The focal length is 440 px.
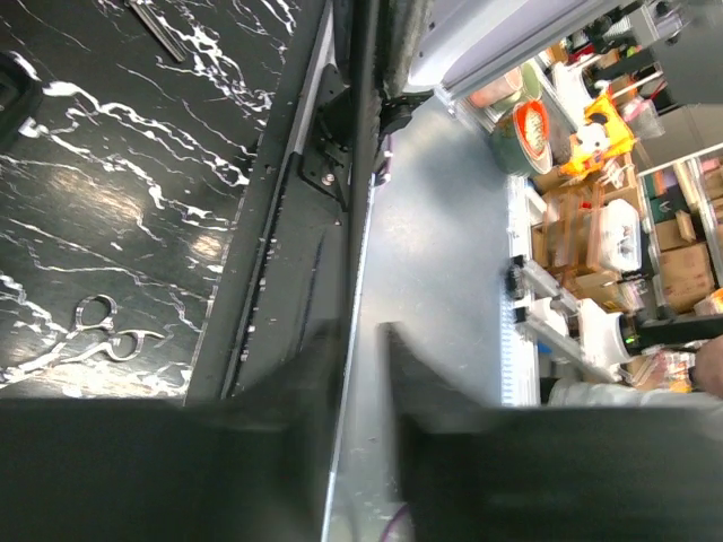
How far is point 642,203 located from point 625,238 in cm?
82.1

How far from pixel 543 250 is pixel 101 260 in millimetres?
2655

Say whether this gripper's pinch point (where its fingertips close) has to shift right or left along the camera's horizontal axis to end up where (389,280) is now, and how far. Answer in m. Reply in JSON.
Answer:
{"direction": "right", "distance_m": 0.036}

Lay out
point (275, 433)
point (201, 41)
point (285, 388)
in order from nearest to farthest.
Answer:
point (275, 433) < point (285, 388) < point (201, 41)

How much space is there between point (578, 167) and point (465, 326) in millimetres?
2620

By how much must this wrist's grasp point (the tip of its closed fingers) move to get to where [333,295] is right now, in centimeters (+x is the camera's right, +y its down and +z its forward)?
(-3.1, 0.4, 35.4)

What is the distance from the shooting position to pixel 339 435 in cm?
45.9

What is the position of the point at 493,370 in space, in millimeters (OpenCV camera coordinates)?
(209, 154, 707)

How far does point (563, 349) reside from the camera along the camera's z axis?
869 millimetres

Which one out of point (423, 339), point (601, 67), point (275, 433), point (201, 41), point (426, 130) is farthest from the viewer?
point (601, 67)

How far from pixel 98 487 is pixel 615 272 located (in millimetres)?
2824

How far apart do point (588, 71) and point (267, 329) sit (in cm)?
133.0

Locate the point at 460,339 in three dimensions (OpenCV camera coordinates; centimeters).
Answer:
(14.7, 9.7, 66.5)

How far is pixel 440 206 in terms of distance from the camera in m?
0.722

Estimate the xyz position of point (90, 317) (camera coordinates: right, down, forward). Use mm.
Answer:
(-205, 32, 329)

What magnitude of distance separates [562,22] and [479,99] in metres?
0.216

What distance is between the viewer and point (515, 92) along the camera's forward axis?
0.896 metres

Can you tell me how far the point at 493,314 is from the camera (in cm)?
75.3

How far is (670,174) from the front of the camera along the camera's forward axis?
3281 millimetres

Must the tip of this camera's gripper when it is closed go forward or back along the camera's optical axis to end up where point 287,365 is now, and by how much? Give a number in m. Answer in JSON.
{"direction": "back", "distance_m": 0.047}

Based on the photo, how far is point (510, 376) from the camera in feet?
2.409

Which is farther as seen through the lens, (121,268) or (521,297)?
(521,297)

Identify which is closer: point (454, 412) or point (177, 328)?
point (454, 412)

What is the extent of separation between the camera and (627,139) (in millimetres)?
2856

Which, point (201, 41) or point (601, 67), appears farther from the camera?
point (601, 67)

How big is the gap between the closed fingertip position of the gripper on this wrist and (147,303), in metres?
0.276

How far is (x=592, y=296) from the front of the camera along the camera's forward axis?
2.732 metres
